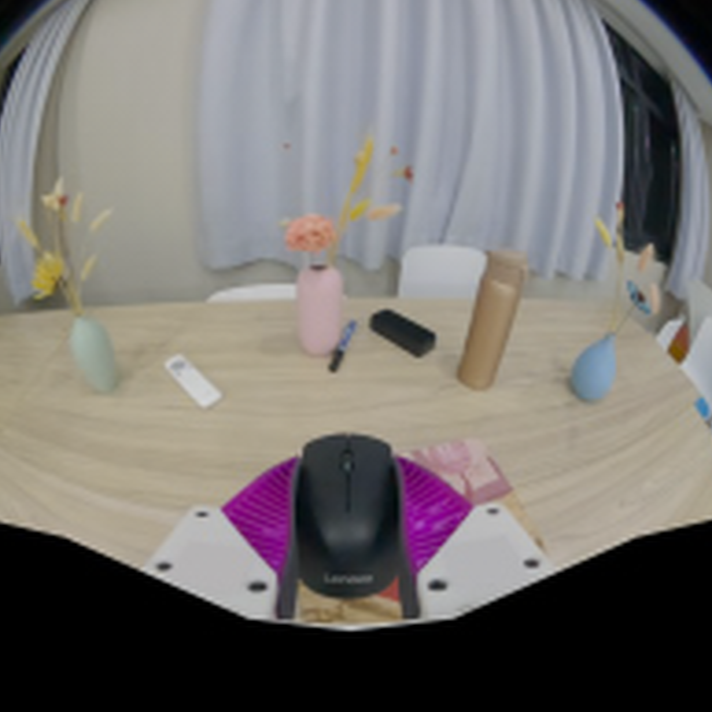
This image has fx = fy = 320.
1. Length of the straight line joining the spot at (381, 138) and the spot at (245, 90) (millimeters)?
about 442 mm
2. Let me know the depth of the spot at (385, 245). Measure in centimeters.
about 97.9 cm
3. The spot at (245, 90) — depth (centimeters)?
about 65.4 cm
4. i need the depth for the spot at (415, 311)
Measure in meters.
about 0.681 m
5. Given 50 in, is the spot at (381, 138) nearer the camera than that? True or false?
true
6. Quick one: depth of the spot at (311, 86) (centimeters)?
about 61.2 cm
